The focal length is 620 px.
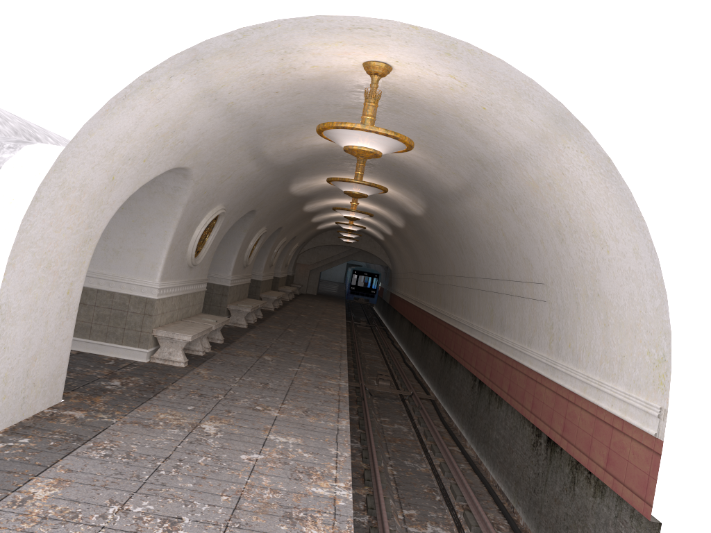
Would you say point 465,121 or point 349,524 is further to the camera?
point 465,121

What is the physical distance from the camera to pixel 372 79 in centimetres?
622

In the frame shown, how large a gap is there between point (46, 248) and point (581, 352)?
5.69 metres

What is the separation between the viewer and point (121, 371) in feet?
27.8

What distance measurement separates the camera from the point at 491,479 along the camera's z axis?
9793 millimetres

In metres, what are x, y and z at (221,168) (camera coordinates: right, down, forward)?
(-1.98, -1.44, 9.10)

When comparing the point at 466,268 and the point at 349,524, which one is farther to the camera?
the point at 466,268

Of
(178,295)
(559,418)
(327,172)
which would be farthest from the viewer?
(327,172)

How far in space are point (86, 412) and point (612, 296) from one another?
5.50 meters

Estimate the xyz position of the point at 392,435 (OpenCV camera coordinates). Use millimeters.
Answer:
(724, 3296, 12004)

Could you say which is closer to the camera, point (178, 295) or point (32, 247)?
point (32, 247)

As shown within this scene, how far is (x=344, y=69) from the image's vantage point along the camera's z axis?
21.1ft

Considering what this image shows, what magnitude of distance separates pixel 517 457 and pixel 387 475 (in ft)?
6.42

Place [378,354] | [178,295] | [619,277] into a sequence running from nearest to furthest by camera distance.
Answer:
[619,277], [178,295], [378,354]

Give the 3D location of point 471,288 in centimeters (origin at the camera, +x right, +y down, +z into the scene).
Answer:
(246, 46, 1304)

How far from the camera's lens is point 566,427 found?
7153 millimetres

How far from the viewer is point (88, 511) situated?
420cm

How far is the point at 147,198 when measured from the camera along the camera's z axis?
8.98m

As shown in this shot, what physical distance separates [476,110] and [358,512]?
4.98 m

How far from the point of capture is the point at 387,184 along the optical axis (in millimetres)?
14030

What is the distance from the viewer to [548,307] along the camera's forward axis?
8.16 metres

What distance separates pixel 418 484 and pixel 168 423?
4455 millimetres

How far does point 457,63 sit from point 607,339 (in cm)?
318
